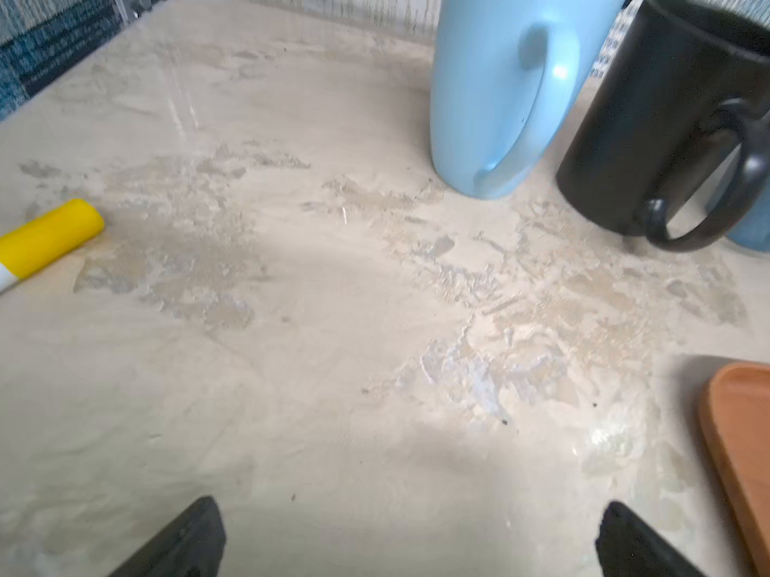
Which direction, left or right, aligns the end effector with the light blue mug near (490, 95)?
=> Right
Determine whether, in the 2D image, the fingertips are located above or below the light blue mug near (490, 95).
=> Below
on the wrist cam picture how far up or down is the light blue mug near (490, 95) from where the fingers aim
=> Up: 9.7 cm
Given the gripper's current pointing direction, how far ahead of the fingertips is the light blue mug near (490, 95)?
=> About 13.8 cm
